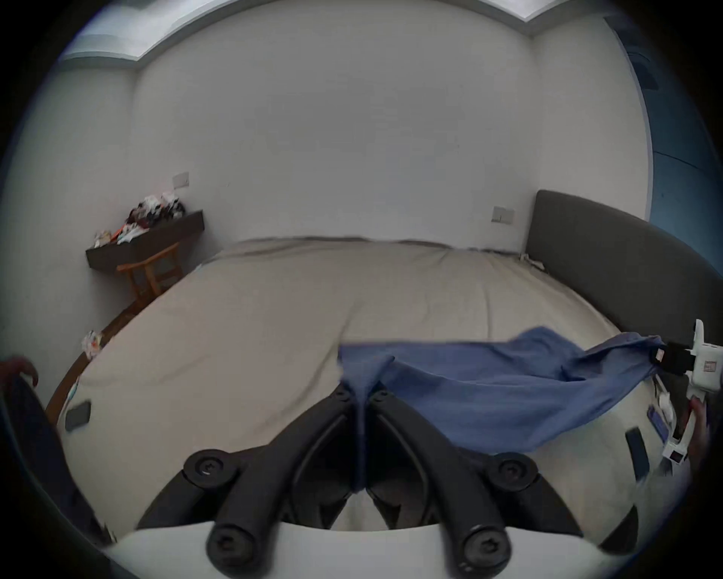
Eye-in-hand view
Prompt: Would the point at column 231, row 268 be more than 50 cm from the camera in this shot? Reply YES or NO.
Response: YES

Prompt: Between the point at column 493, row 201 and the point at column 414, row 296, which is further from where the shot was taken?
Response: the point at column 493, row 201

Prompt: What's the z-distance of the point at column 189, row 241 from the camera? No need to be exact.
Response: approx. 124 cm

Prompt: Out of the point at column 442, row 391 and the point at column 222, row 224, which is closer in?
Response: the point at column 442, row 391

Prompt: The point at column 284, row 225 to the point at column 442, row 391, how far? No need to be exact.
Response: approx. 121 cm

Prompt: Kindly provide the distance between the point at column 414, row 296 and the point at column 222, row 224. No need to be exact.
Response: approx. 128 cm

